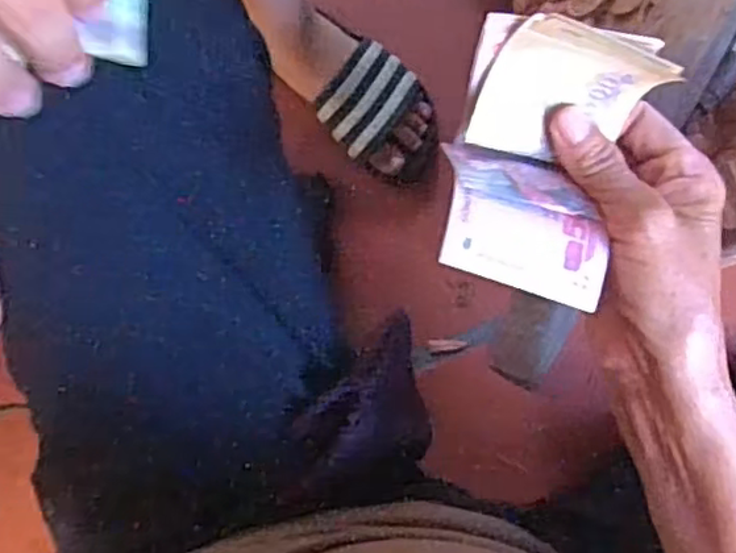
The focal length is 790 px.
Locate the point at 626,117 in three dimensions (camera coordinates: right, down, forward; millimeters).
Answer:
(108, -66, 311)

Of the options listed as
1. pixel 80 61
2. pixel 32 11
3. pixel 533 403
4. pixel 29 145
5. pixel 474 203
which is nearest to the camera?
pixel 32 11

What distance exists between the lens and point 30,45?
206mm

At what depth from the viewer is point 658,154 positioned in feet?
1.033

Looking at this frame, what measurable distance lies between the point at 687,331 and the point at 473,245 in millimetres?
90

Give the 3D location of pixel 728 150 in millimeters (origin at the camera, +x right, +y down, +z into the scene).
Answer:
(212, -73, 430)

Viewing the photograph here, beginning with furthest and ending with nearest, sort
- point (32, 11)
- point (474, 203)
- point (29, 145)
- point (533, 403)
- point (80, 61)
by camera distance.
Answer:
point (533, 403) → point (29, 145) → point (474, 203) → point (80, 61) → point (32, 11)

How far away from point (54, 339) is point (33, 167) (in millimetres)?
81

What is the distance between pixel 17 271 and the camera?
15.54 inches

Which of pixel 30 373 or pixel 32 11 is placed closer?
pixel 32 11

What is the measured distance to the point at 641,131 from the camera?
1.046 feet

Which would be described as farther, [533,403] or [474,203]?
[533,403]

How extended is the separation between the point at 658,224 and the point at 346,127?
0.401 m

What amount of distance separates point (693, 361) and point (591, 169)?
0.280 ft

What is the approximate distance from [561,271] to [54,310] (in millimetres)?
245

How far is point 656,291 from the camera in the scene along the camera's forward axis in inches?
11.41

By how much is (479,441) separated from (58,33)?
49.4 centimetres

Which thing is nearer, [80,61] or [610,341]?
[80,61]

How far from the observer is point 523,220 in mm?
296

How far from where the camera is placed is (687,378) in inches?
11.63

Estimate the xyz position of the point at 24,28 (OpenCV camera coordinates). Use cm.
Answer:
(-8.0, -6.0, 20.1)

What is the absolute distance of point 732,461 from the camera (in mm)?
303

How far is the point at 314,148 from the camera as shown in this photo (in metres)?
0.661
